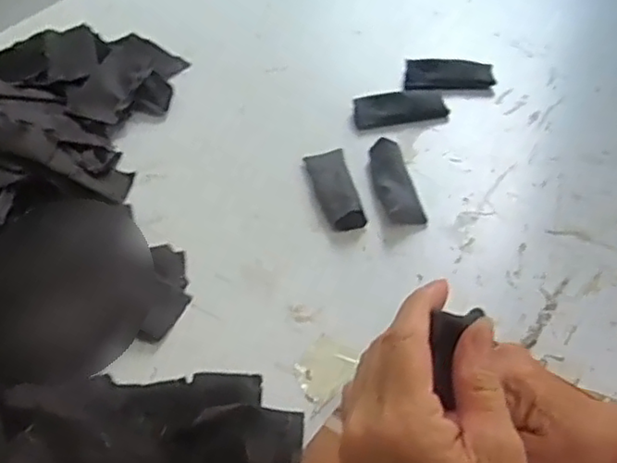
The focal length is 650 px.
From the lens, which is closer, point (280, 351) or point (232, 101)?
point (280, 351)

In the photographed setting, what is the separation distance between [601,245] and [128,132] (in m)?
0.507

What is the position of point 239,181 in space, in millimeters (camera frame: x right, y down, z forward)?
(-71, -52, 682)

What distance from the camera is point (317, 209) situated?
25.21 inches

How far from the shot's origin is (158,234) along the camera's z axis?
0.638m

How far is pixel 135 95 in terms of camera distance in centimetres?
75.7

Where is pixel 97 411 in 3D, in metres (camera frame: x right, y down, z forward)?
(-0.151, 0.130, 0.475)

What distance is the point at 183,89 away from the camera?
2.554ft

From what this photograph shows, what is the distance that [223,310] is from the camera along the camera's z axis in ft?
1.884

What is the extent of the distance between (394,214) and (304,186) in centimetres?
9.8

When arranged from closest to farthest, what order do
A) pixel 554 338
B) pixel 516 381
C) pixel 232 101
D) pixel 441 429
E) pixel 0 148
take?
pixel 441 429 < pixel 516 381 < pixel 554 338 < pixel 0 148 < pixel 232 101

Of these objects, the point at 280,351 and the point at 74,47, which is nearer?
the point at 280,351

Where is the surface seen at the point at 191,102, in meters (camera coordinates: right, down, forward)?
(-0.135, -0.149, 0.766)

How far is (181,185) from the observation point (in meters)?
0.682

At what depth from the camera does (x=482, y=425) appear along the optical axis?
0.245 metres

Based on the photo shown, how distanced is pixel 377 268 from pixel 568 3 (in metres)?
0.486

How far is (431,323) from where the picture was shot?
0.261 meters

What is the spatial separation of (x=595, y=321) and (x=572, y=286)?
0.039 metres

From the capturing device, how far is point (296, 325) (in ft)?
1.827

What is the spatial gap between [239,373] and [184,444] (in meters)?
0.076

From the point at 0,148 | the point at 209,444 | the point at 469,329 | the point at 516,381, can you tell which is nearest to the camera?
the point at 469,329

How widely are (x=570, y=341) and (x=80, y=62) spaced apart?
61.8cm

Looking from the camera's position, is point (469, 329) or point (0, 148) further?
point (0, 148)
